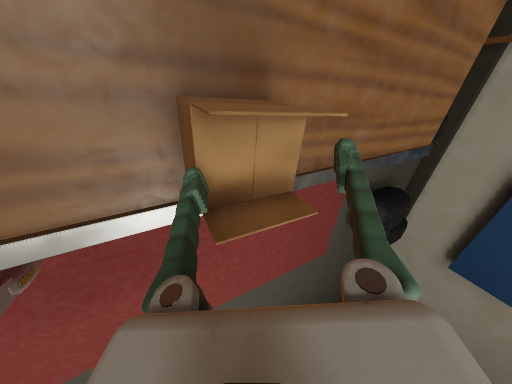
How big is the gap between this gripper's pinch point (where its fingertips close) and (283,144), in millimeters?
55

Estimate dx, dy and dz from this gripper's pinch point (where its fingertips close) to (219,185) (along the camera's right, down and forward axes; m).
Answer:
(-0.050, 0.016, 0.024)

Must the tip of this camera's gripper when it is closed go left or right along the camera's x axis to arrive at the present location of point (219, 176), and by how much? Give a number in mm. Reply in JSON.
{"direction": "left", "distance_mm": 49}

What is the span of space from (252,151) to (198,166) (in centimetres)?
5.9

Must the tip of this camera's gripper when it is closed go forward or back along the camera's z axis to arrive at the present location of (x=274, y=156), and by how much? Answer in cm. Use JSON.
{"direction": "forward", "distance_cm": 4.1}

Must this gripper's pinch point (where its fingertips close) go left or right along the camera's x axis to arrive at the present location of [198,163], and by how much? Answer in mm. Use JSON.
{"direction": "left", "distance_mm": 66}

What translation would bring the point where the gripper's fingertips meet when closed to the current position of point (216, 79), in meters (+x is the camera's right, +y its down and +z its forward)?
(-0.060, -0.119, 0.055)

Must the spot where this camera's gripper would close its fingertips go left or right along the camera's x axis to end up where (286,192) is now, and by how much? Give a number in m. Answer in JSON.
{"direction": "right", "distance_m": 0.033}

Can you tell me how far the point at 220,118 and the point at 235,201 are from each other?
9.6 centimetres

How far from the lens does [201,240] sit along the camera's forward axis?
144.4cm

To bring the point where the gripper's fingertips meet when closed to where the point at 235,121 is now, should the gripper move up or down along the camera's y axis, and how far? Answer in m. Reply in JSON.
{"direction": "up", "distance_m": 0.045}

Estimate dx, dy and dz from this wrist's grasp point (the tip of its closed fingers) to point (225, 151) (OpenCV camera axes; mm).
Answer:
(-41, -18, 9)

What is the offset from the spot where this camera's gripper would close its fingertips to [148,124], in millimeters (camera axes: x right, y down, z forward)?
(-139, -58, 44)

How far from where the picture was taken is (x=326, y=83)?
1.015 ft

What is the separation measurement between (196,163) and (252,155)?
0.198 ft

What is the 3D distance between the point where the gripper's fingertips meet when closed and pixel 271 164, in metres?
0.046

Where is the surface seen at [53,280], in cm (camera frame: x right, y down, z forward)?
(-117.7, 51.5, 106.0)

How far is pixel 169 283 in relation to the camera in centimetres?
7.9

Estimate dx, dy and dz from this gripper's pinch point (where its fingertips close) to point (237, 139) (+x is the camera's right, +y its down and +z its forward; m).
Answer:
(-0.028, -0.030, 0.009)

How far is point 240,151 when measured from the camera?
7.55 inches
